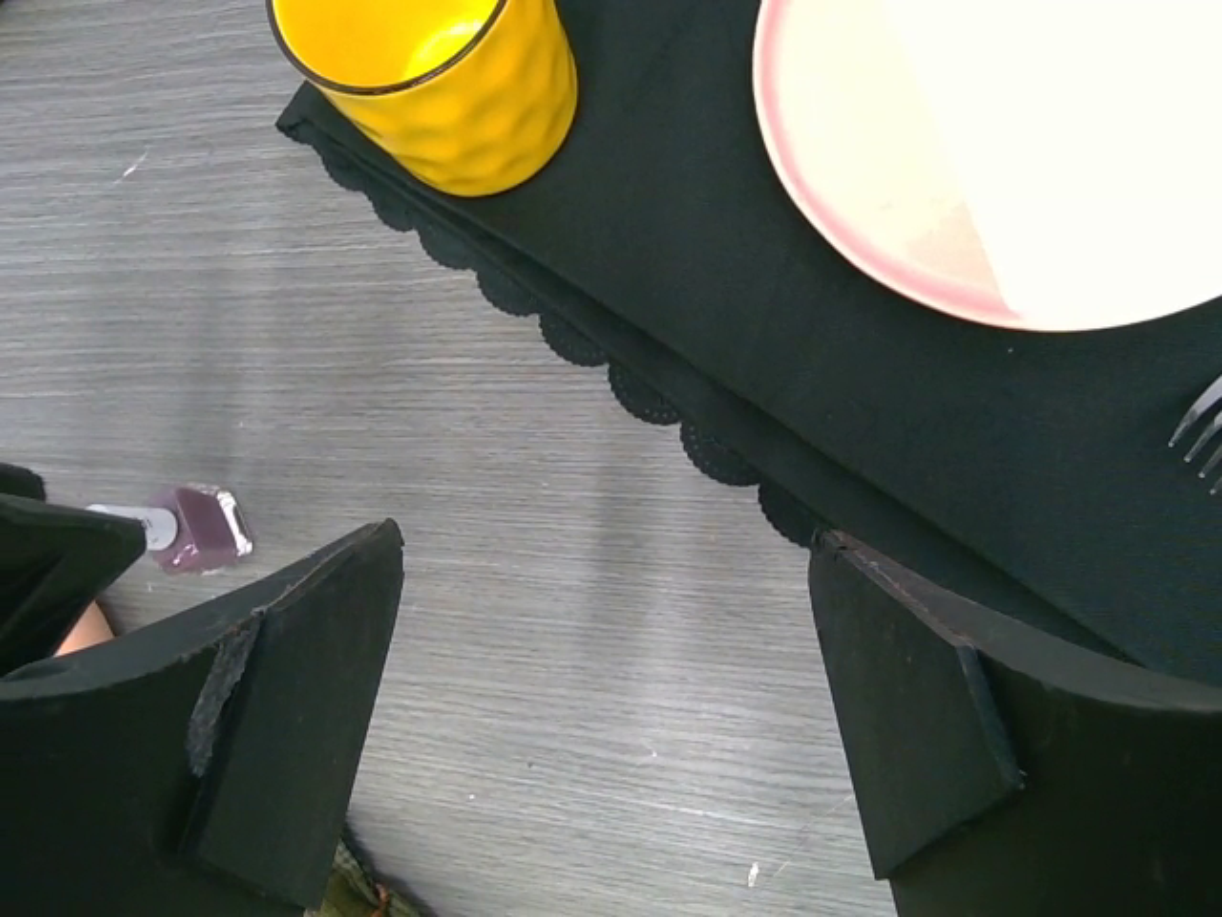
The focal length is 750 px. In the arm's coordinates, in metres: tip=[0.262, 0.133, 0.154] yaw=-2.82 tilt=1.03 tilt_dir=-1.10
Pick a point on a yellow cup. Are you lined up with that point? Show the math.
Yellow cup: pixel (461, 86)
Where the gripper would land if lowered vertically: (696, 556)
Gap right in the image ≈ -0.061 m
Gap up in the image ≈ 0.146 m
Image right, in the arm's axes = (cos(yaw), sin(yaw)) = (cos(-2.82), sin(-2.82)) = (-0.949, -0.316)
Image up, in the arm's axes = (-sin(yaw), cos(yaw)) = (0.316, -0.949)
Move = gap right × image right + gap up × image up = -0.061 × (-0.949, -0.316) + 0.146 × (0.316, -0.949) = (0.104, -0.119) m
Goal = tip + move = (0.262, 0.133) + (0.104, -0.119) = (0.366, 0.014) m
Distance to move = √(0.104² + (-0.119)²) = 0.158 m
Lined up (within 0.02 m)? 0.158 ≥ 0.02, so no
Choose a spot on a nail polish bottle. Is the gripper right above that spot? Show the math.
Nail polish bottle: pixel (197, 533)
Where the gripper would land if lowered vertically: (696, 556)
Gap right in the image ≈ -0.197 m
Gap up in the image ≈ 0.008 m
Image right, in the arm's axes = (cos(yaw), sin(yaw)) = (cos(-2.82), sin(-2.82)) = (-0.949, -0.316)
Image up, in the arm's axes = (-sin(yaw), cos(yaw)) = (0.316, -0.949)
Move = gap right × image right + gap up × image up = -0.197 × (-0.949, -0.316) + 0.008 × (0.316, -0.949) = (0.189, 0.055) m
Goal = tip + move = (0.262, 0.133) + (0.189, 0.055) = (0.451, 0.188) m
Distance to move = √(0.189² + 0.055²) = 0.197 m
Lined up (within 0.02 m)? 0.197 ≥ 0.02, so no
